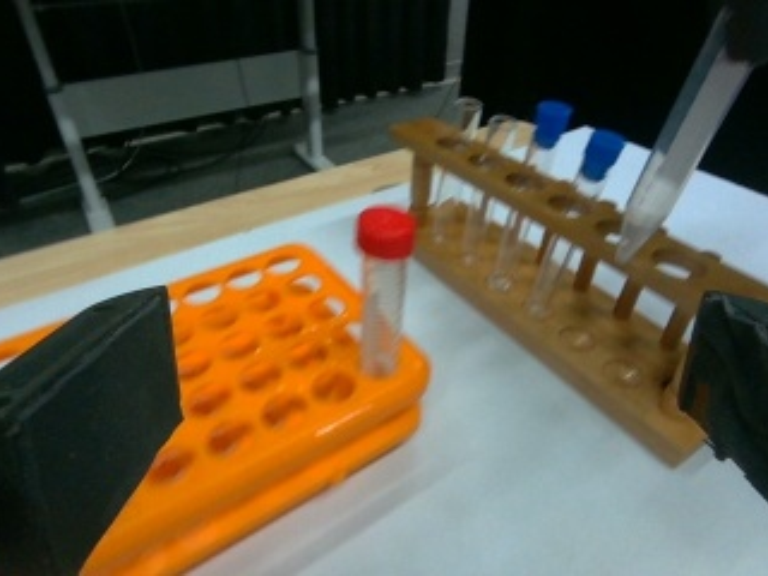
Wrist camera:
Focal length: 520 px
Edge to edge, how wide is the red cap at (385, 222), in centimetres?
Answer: About 1.9 centimetres
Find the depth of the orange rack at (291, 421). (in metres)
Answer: About 0.203 metres
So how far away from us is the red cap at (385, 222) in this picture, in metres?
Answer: About 0.179 metres
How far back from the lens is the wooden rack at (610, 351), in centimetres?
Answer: About 27.9 centimetres
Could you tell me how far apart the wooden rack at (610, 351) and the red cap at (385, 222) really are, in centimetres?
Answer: About 16.8 centimetres
